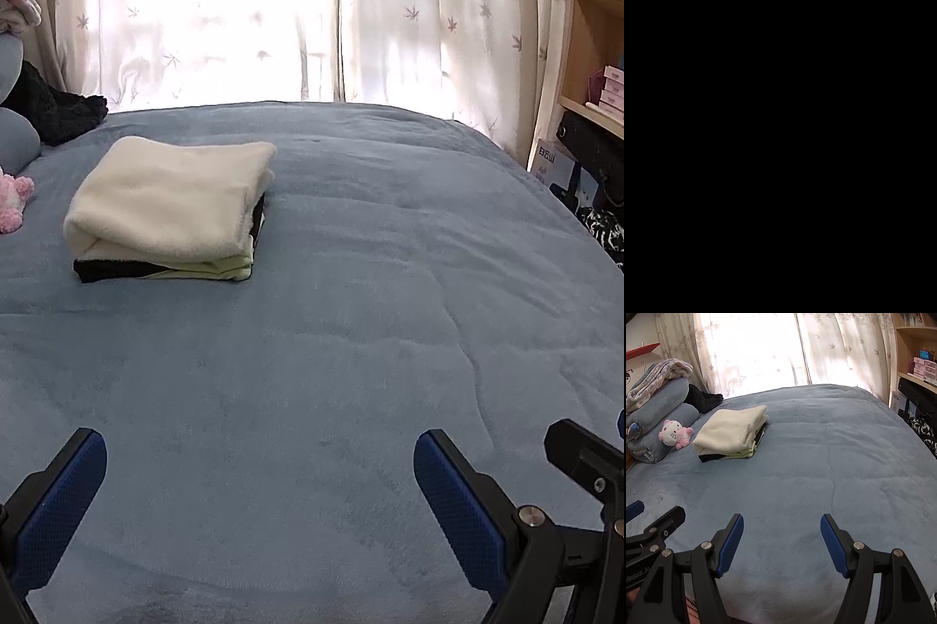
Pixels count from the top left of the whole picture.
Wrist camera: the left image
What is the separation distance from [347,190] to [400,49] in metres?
0.88

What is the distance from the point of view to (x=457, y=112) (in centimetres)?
132.5

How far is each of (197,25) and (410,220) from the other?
3.759 feet

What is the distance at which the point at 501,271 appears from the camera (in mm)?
619

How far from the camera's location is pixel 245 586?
9.93 inches

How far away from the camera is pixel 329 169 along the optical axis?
84.3 cm

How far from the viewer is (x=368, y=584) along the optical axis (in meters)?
0.26

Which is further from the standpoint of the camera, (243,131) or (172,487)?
(243,131)

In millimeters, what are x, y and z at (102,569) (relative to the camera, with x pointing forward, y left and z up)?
(236, 170, -222)

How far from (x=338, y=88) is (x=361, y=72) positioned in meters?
0.12

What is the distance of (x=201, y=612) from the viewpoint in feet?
0.75

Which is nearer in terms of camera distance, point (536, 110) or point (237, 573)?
point (237, 573)

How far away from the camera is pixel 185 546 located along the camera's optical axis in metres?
0.27

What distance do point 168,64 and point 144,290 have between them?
1188mm

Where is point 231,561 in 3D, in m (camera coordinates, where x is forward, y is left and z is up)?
(0.267, 0.060, -0.209)

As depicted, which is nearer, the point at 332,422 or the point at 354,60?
the point at 332,422

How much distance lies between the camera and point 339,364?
436 millimetres
